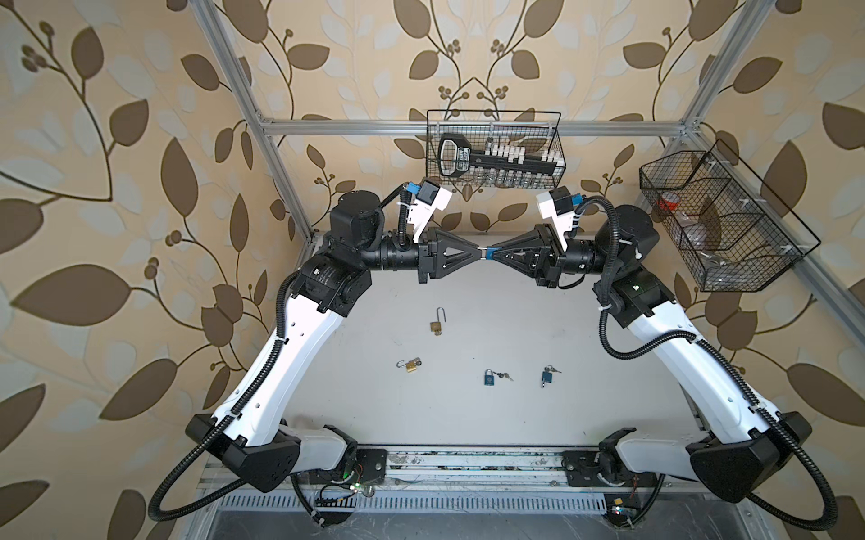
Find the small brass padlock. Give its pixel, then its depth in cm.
(411, 366), 90.4 cm
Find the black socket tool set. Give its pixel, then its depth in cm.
(503, 168), 87.4 cm
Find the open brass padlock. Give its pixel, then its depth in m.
(435, 327), 0.982 m
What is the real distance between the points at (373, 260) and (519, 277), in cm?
23.6
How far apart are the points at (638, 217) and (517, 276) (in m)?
0.193
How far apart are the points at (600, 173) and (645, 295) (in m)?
0.712
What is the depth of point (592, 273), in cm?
53.6
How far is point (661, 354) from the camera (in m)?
0.469
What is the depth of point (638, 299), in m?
0.481
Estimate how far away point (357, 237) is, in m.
0.452
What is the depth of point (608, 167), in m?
1.051
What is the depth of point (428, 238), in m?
0.491
